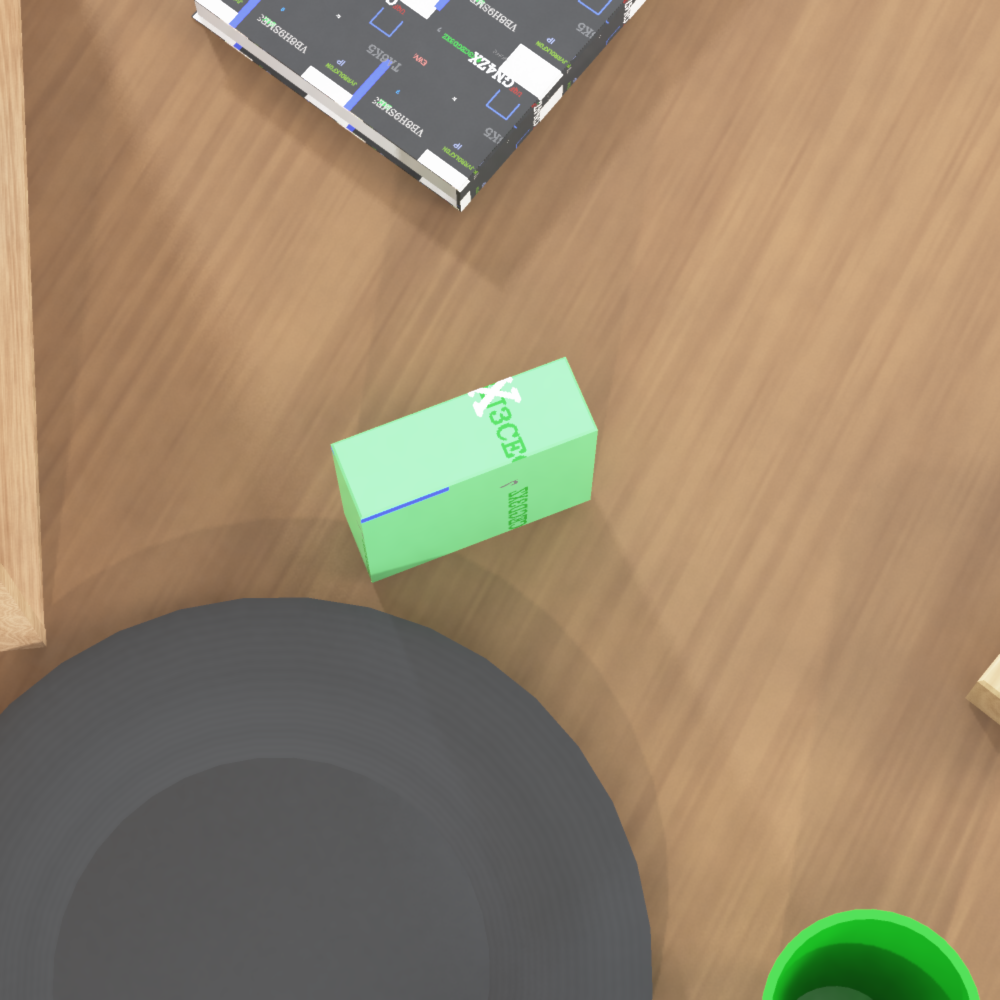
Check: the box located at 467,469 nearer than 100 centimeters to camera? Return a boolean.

True

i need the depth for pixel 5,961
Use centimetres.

Roughly 81.5 centimeters

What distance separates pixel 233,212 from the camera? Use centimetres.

Roughly 91.2 centimeters

